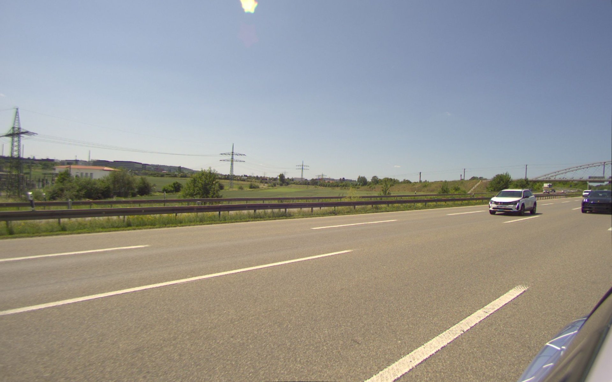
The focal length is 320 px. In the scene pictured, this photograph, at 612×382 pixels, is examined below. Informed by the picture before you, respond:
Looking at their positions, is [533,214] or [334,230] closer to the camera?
[334,230]

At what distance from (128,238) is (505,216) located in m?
18.5

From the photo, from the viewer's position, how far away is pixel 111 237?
9.70 m

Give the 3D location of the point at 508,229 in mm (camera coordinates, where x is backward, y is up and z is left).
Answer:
(-11901, -1541, -7771)

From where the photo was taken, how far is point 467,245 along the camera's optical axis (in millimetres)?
8480

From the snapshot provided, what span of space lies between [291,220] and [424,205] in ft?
51.1

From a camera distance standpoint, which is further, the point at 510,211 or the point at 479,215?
the point at 510,211

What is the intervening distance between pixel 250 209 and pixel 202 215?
2.94 meters

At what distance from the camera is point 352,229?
461 inches

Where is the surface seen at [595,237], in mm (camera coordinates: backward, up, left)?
(-10182, -1554, -9439)

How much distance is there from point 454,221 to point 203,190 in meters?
25.4

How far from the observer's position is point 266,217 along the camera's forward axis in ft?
53.4

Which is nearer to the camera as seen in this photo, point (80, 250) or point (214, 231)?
point (80, 250)

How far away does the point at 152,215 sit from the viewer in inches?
515

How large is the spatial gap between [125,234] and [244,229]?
12.9 ft

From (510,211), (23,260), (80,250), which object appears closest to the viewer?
(23,260)

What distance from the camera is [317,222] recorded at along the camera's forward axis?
46.1 ft

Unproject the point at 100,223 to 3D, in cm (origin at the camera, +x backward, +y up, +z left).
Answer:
(-1171, -130, 746)

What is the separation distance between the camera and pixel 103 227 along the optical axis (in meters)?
11.5

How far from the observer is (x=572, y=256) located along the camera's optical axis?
7.22m

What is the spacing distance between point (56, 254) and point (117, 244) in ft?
5.21

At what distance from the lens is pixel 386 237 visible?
31.8 ft

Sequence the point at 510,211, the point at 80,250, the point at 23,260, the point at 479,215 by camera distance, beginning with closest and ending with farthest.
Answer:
the point at 23,260, the point at 80,250, the point at 479,215, the point at 510,211
